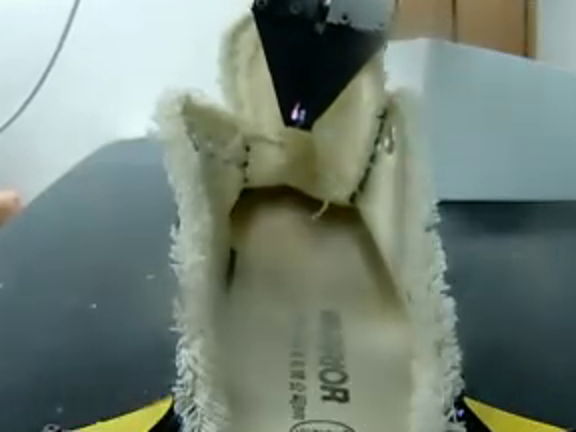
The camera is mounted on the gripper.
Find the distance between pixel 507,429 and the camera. 78 millimetres
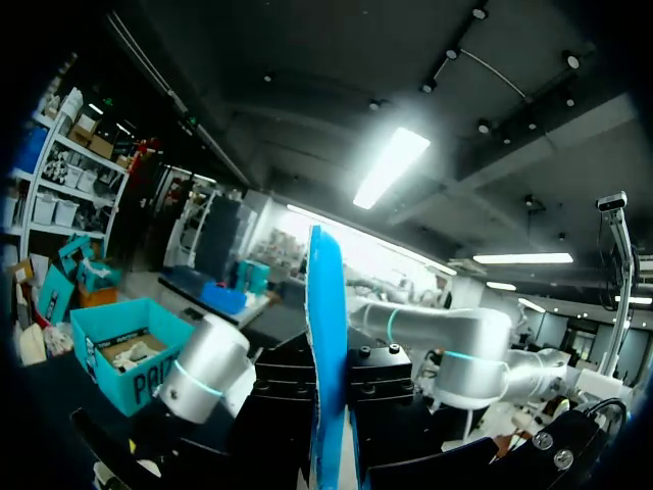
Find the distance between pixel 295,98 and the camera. 2411 millimetres
